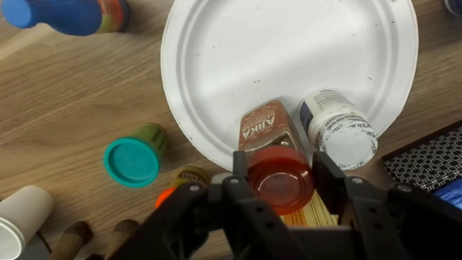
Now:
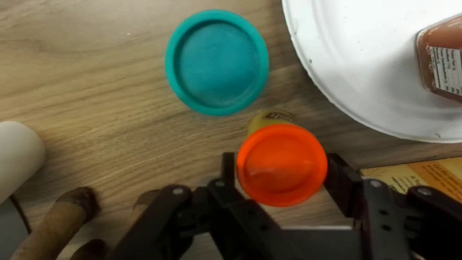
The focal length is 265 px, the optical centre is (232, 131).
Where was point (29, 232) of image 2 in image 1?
[50, 252]
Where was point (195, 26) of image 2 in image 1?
[117, 145]
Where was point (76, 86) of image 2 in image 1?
[66, 162]
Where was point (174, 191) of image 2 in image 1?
on the gripper
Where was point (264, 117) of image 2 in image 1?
[178, 175]
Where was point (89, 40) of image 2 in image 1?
[70, 137]
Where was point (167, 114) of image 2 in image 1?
hidden
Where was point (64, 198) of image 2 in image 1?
[68, 230]
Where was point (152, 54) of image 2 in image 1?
[108, 141]
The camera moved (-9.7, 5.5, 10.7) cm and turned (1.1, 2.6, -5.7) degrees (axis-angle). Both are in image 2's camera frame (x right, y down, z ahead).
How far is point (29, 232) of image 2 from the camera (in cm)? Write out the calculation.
Match in image 1: (50, 252)
Lens distortion: small
With the camera's turn undone = (50, 252) rotated by (-1.1, -2.6, 5.7) degrees = (18, 242)
Parallax in x = 18 - 29 = -11 px
Pixels from centre = 18 - 232 = -214 px
Depth = (focal length · move right - pixels from centre · move ahead) / parallax = (265 · (-9.7) - (-214) · 10.7) / (-11) = (-2570.5 - (-2289.8)) / (-11) = -280.7 / (-11) = 25.5 cm
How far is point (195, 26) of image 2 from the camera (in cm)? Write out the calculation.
Match in image 1: (117, 145)
Lens distortion: small
With the camera's turn undone = (117, 145) rotated by (-1.1, -2.6, 5.7) degrees = (101, 138)
Parallax in y = 138 - 26 = 112 px
Pixels from centre = 138 - 131 = 7 px
Depth = (focal length · move down - pixels from centre · move ahead) / parallax = (265 · 5.5 - 7 · 10.7) / 112 = (1457.5 - 74.9) / 112 = 1382.6 / 112 = 12.3 cm
